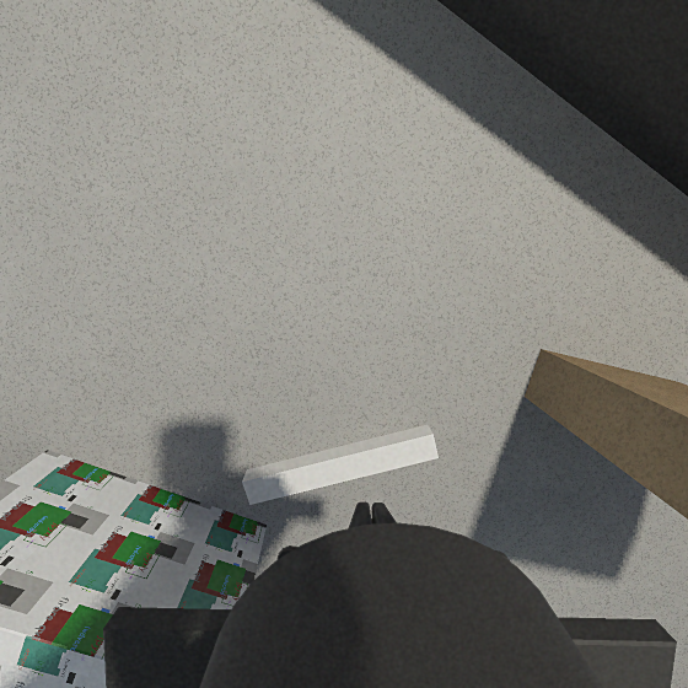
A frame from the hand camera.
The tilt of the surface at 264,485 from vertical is 90°.
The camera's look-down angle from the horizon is 78°.
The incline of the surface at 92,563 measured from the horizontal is 90°.
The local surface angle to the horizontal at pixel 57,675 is 0°.
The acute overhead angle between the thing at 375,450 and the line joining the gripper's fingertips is 16°.
